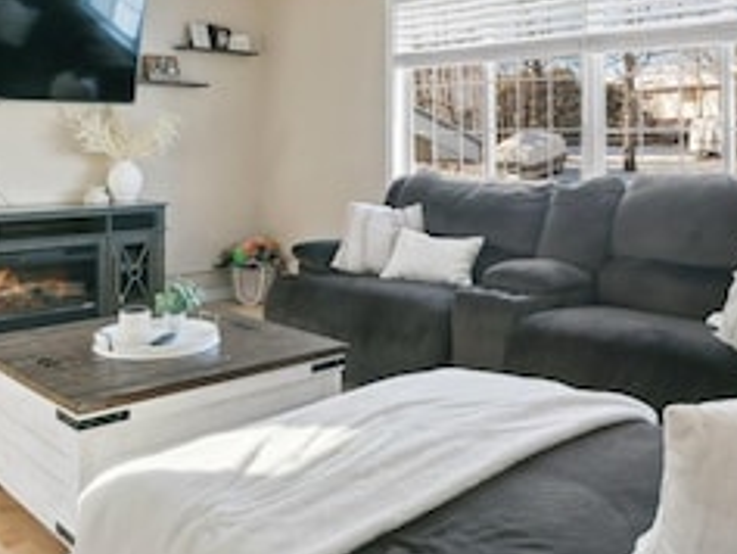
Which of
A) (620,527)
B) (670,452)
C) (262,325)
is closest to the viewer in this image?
(670,452)

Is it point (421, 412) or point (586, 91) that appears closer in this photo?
point (421, 412)

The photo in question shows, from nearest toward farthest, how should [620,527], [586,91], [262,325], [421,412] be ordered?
[620,527] < [421,412] < [262,325] < [586,91]

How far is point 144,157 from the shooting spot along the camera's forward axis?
18.0 feet

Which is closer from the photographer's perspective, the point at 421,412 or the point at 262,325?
the point at 421,412

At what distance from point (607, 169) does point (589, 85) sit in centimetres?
44

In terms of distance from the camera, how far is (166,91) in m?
5.60

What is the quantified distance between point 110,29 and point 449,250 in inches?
103

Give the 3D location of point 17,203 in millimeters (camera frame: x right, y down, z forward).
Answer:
(-2097, -472, 5057)

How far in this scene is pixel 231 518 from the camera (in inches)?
60.9

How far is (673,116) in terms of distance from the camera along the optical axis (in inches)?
154

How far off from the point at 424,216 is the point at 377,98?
119 centimetres

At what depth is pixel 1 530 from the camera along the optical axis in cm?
269

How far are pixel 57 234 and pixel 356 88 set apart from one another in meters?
2.01

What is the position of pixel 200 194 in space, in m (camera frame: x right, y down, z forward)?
(-1.17, -0.61, 5.89)

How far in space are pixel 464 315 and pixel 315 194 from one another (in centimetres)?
248

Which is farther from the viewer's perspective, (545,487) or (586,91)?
(586,91)

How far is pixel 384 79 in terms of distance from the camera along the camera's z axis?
16.8 feet

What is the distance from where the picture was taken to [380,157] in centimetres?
521

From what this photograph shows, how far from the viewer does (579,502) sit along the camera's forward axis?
1642 millimetres

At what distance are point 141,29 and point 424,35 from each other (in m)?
1.82

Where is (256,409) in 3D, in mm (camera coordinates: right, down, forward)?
(-345, 381, 2732)

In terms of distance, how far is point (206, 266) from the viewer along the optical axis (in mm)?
6009
